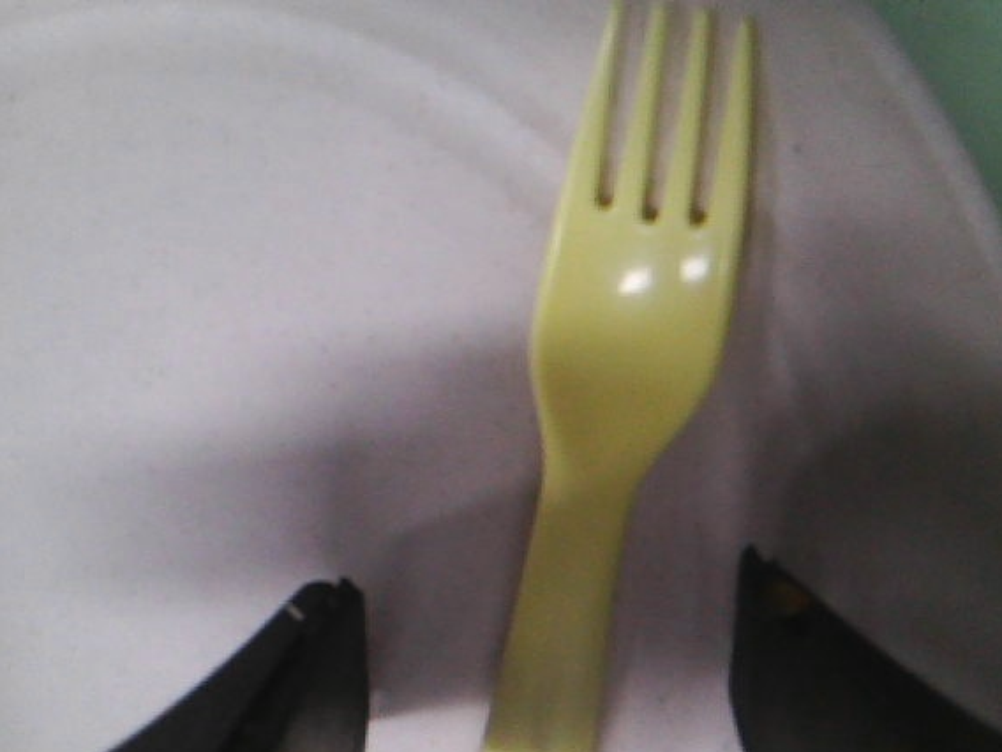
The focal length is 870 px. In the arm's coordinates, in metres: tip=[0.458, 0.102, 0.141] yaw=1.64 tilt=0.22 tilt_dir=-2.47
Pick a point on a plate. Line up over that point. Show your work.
Plate: at (260, 219)
Going straight down, the gripper lands at: (556, 613)
Offset right in the picture ≈ -0.043 m
Offset up in the picture ≈ 0.056 m
Picture right, in the arm's axes = (cos(yaw), sin(yaw)) = (cos(1.64), sin(1.64)) = (-0.069, 0.998)
Picture up, in the arm's axes = (-sin(yaw), cos(yaw)) = (-0.998, -0.069)
Move = offset right × picture right + offset up × picture up = -0.043 × (-0.069, 0.998) + 0.056 × (-0.998, -0.069) = (-0.053, -0.047) m
New position = tip + move = (0.458, 0.102) + (-0.053, -0.047) = (0.405, 0.055) m
Length of the move = √((-0.053)² + (-0.047)²) = 0.071 m
Already lined up (within 0.02 m)? 0.071 ≥ 0.02, so no
